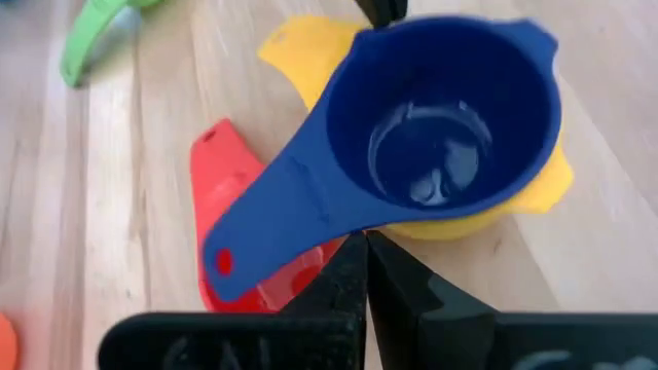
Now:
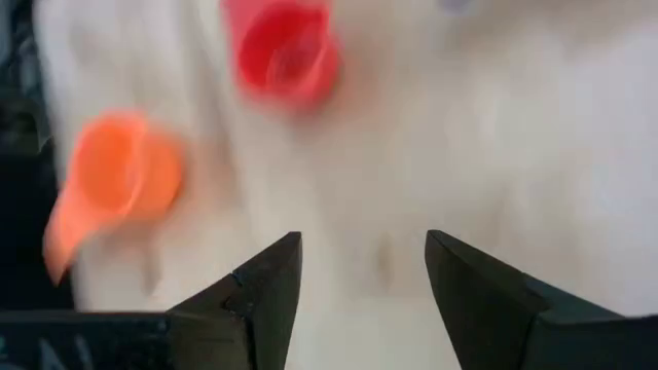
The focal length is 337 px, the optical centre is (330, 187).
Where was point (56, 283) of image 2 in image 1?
out of view
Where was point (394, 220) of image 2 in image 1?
out of view
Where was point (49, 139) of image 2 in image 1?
out of view
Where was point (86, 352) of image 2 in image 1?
on the gripper
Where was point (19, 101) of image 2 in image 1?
out of view
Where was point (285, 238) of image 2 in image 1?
on the gripper
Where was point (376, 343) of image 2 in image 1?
out of view
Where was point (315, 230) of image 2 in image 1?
out of view
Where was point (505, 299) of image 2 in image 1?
on the gripper
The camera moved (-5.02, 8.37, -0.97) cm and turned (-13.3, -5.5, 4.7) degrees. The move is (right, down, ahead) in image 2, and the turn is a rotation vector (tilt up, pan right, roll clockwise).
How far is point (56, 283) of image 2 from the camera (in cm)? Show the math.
In image 1: out of view, so can't triangulate
Depth ≈ 27.8 cm
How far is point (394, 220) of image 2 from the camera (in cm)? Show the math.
In image 1: out of view, so can't triangulate
Depth ≈ 17.6 cm
